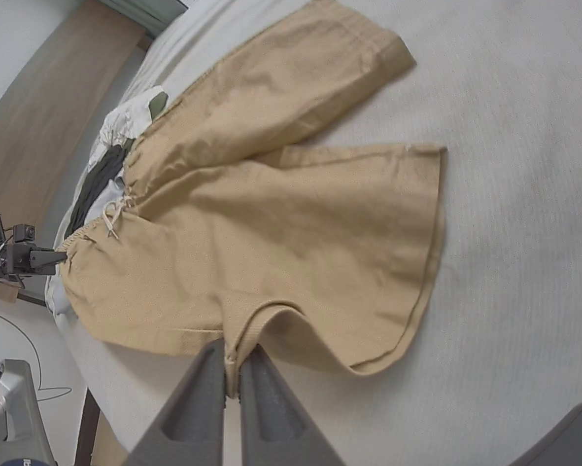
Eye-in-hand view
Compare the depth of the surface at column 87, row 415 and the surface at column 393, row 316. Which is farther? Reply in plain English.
Of the pair the surface at column 87, row 415 and the surface at column 393, row 316, the one farther out is the surface at column 87, row 415.
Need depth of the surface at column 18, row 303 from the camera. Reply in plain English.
Relative to the camera, the surface at column 18, row 303 sits at a depth of 646 millimeters.
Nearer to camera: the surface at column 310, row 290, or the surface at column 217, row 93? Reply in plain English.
In this photo, of the surface at column 310, row 290 and the surface at column 217, row 93, the one closer to the camera is the surface at column 310, row 290.
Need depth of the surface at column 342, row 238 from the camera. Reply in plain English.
From the lens, the surface at column 342, row 238 is about 156 millimeters away.
